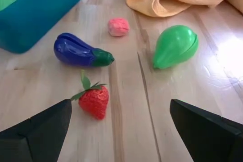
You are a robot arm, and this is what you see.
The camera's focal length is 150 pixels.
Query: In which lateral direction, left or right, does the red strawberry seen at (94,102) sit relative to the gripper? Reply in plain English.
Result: The red strawberry seen at (94,102) lies to the gripper's left.
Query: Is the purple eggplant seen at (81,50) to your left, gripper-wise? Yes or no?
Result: yes
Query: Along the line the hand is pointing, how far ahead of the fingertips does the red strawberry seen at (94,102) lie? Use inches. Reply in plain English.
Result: Measured along the approach axis, the fingertips are short of the red strawberry seen at (94,102) by 1.3 inches.
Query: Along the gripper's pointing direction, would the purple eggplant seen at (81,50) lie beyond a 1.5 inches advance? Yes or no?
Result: yes
